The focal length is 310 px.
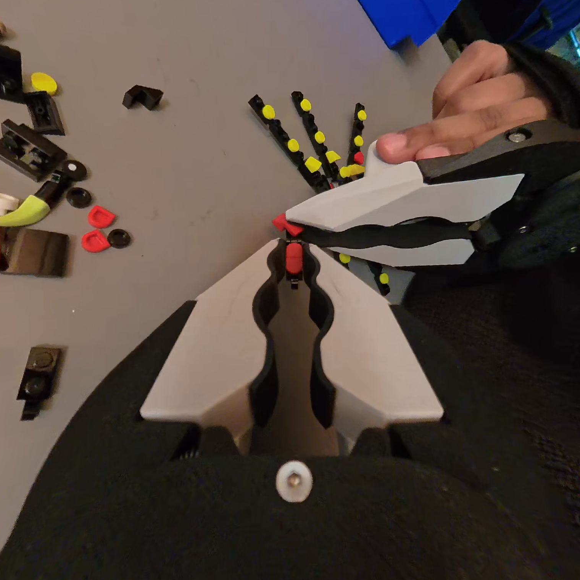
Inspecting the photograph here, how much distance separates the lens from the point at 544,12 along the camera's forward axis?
148.8 cm

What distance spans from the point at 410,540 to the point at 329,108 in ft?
0.881

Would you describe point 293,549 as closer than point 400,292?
Yes

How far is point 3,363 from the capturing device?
0.333 ft

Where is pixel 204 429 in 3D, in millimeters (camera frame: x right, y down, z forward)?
(-17, 28, 66)

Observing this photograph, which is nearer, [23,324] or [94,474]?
[94,474]

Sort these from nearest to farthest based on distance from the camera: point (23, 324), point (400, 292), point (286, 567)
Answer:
point (286, 567) < point (23, 324) < point (400, 292)

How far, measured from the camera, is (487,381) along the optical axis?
0.547 feet

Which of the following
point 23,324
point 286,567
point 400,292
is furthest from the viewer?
point 400,292

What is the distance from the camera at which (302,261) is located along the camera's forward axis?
5.33 inches

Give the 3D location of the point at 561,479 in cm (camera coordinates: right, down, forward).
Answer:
(11.2, 7.7, 12.8)

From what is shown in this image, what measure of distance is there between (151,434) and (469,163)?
13.6cm

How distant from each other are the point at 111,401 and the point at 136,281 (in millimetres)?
71

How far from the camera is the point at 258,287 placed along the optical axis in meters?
0.101

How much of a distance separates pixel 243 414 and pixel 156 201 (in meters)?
0.111

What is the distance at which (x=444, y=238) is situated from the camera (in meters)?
0.154

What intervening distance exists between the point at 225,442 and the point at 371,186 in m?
0.114

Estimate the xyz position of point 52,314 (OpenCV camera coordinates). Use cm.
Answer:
(-8.3, 0.8, 11.1)

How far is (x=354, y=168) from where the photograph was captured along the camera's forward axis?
0.685ft

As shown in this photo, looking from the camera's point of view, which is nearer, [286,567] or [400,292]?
[286,567]

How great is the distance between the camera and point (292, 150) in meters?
0.191

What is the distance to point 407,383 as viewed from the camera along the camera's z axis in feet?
0.233

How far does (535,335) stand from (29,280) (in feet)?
0.799
